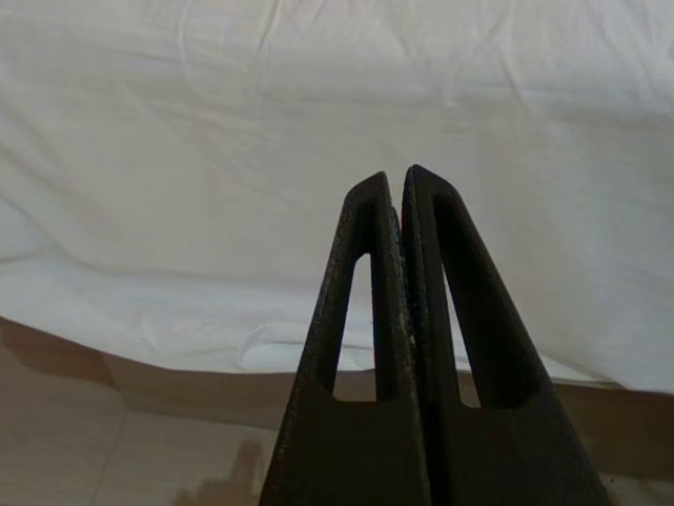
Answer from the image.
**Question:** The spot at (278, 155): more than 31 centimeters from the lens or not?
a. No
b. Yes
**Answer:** b. Yes

